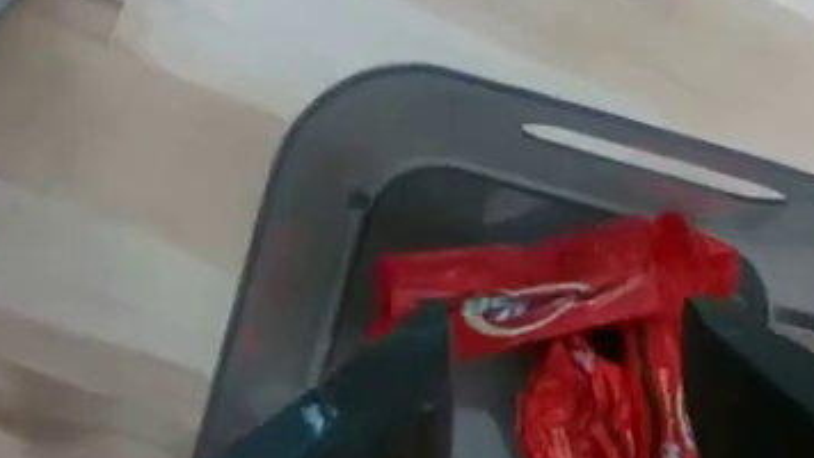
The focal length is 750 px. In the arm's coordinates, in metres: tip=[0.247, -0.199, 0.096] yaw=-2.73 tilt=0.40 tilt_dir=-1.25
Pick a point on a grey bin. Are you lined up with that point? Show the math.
Grey bin: at (300, 239)
Spot straight below the gripper: (547, 300)
Error right in the picture ~ -0.050 m
Error up in the picture ~ 0.014 m
Picture right, in the arm's axes = (cos(yaw), sin(yaw)) = (cos(-2.73), sin(-2.73)) = (-0.916, -0.400)
Picture up, in the arm's axes = (-sin(yaw), cos(yaw)) = (0.400, -0.916)
Move = error right * picture right + error up * picture up = -0.050 * (-0.916, -0.400) + 0.014 * (0.400, -0.916) = (0.051, 0.007) m
Target = tip + move = (0.247, -0.199) + (0.051, 0.007) = (0.298, -0.192) m
Distance to move = sqrt(0.051**2 + 0.007**2) = 0.051 m
Lined up (within 0.02 m)? 0.051 >= 0.02, so no
